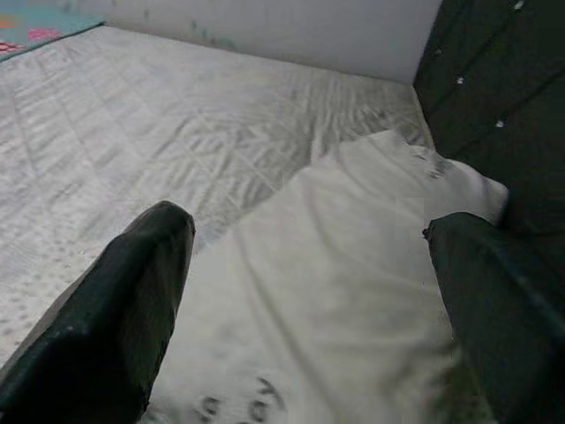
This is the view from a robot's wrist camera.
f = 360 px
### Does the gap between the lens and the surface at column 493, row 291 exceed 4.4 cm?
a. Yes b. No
a

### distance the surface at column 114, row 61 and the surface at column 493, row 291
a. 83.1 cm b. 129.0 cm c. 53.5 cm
b

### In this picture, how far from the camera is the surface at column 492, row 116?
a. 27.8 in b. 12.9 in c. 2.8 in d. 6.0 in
a

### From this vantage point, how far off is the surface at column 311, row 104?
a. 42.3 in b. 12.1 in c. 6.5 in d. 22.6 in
a

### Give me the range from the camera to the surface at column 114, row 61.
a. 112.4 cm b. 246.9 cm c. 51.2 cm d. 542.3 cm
a

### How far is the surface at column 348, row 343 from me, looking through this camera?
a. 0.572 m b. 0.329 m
b

